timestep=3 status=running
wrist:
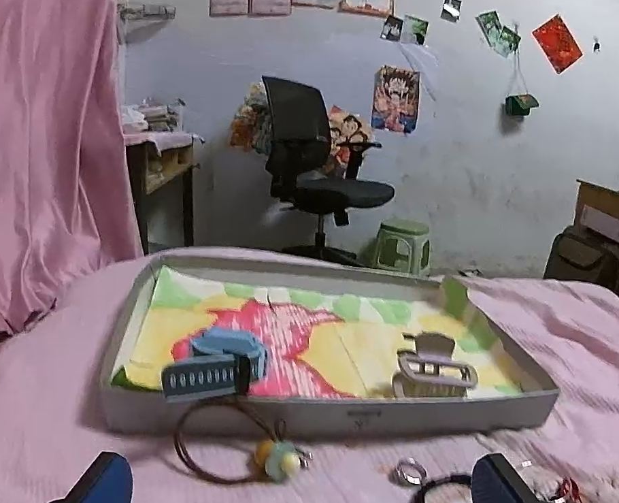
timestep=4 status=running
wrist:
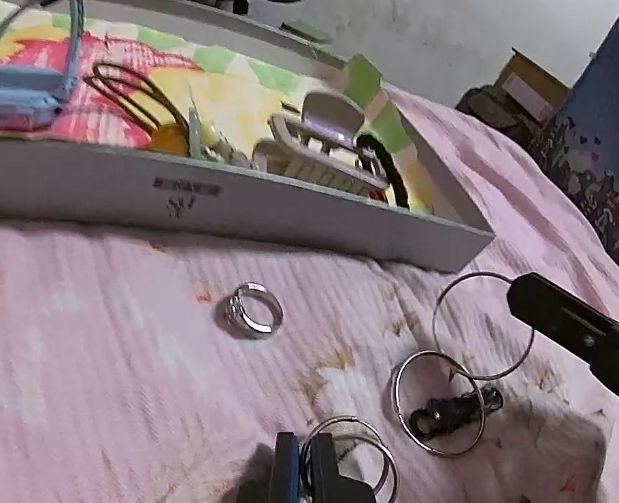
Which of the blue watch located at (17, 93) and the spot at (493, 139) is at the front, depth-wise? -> blue watch located at (17, 93)
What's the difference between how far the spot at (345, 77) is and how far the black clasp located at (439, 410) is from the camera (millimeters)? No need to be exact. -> 226
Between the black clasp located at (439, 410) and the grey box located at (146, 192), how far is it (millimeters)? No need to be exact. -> 129
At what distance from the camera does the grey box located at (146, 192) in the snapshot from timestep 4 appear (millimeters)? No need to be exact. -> 130
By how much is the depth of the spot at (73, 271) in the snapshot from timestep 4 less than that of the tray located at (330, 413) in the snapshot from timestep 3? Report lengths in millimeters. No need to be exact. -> 123
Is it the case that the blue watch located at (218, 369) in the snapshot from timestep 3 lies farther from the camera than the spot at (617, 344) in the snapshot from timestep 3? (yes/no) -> no
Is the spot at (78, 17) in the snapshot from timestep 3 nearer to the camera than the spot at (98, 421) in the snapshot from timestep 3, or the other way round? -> spot at (98, 421) in the snapshot from timestep 3
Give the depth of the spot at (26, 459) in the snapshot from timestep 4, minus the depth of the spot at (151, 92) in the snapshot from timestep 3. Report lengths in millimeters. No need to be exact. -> -1855
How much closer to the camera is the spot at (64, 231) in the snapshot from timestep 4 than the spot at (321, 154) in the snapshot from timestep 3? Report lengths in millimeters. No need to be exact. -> 1814
